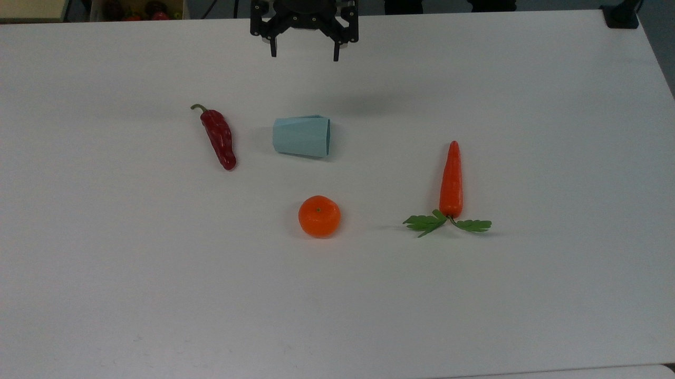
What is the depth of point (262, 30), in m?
0.666
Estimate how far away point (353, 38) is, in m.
0.666
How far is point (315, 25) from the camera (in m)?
0.636
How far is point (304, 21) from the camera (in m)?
0.642
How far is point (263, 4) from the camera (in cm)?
62.7
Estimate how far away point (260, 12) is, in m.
0.630
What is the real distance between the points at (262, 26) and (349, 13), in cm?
13.0
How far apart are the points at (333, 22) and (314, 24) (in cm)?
3.7
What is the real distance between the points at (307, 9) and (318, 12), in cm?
4.1
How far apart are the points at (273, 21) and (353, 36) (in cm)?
11.5
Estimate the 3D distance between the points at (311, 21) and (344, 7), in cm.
4.7
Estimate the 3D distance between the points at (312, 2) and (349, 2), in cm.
6.8
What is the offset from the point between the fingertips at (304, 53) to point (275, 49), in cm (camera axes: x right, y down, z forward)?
-4.3, -0.2, -1.5
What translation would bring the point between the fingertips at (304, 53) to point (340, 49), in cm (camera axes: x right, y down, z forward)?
5.5, 0.0, -2.1
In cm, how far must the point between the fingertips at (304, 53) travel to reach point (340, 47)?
6.0
